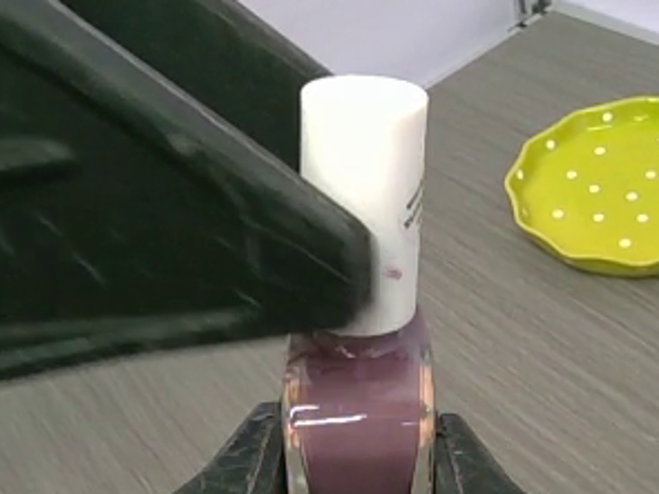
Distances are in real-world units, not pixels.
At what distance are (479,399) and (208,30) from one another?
44.6cm

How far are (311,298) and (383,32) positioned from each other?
81.3cm

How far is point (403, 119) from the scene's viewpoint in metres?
0.104

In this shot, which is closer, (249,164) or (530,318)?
(249,164)

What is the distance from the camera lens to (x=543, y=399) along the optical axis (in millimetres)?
538

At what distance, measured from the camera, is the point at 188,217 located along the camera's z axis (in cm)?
9.6

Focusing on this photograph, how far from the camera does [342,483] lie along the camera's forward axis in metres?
0.110

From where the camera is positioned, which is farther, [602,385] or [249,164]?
[602,385]

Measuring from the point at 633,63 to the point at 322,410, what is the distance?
75.2cm

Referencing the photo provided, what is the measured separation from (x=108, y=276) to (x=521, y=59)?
2.600 ft

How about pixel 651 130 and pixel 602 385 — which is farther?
pixel 651 130

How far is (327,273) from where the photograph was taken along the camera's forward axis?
0.100 meters

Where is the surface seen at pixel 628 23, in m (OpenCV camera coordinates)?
(0.287, -0.213, 0.841)

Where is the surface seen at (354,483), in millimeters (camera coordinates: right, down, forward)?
(3, 30, 109)

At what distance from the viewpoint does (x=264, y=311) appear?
0.101 metres

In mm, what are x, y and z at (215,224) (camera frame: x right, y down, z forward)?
(-12, -2, 97)

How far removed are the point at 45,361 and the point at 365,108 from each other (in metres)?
0.047

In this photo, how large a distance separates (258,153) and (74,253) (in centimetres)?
2.3

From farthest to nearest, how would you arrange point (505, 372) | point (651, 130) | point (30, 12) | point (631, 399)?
point (651, 130)
point (505, 372)
point (631, 399)
point (30, 12)

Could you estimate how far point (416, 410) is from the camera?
0.109 meters

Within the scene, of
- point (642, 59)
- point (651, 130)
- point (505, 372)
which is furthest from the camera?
point (642, 59)

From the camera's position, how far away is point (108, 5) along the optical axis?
0.142 metres

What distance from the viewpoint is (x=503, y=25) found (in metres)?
0.965
